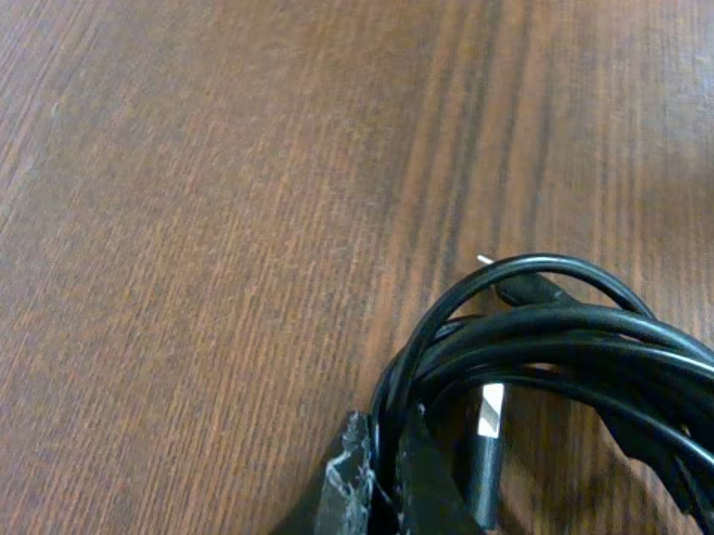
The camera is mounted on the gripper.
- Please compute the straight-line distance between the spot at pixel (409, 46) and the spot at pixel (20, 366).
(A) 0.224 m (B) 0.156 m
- B
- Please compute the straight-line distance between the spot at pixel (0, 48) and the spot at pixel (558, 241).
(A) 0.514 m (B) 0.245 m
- B
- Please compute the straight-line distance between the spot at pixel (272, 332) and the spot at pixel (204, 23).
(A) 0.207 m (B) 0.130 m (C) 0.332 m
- B
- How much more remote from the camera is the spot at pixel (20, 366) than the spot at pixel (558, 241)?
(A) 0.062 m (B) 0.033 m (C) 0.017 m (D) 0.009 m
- B
